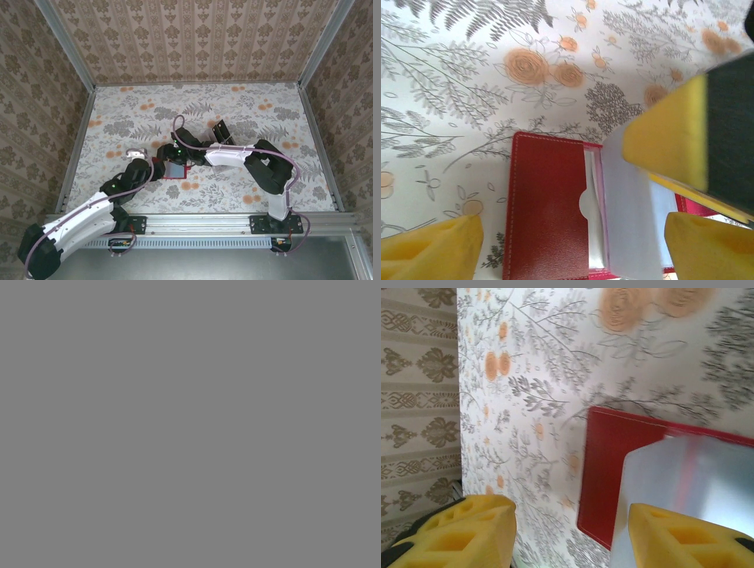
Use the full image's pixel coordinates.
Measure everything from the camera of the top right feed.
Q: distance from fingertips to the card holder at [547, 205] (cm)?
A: 6.9 centimetres.
